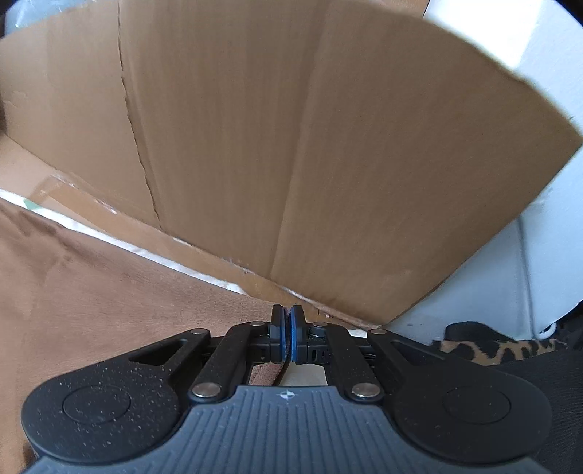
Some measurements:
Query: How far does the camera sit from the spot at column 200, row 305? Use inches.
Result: 7.0
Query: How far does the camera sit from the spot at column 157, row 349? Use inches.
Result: 2.9
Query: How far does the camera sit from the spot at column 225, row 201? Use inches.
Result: 7.1
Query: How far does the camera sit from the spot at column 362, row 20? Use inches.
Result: 3.1
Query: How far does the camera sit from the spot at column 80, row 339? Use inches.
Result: 5.5
